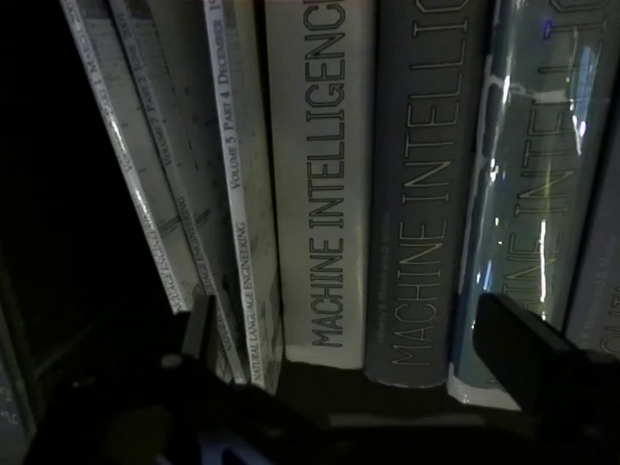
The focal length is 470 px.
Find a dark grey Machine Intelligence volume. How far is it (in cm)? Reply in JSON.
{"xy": [422, 208], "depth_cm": 19.5}
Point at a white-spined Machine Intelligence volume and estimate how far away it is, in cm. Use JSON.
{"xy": [323, 208], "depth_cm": 20.8}
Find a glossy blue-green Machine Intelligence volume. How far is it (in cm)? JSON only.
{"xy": [532, 208], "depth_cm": 18.5}
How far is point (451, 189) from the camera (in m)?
0.191
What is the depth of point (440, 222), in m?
0.197
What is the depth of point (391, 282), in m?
0.214
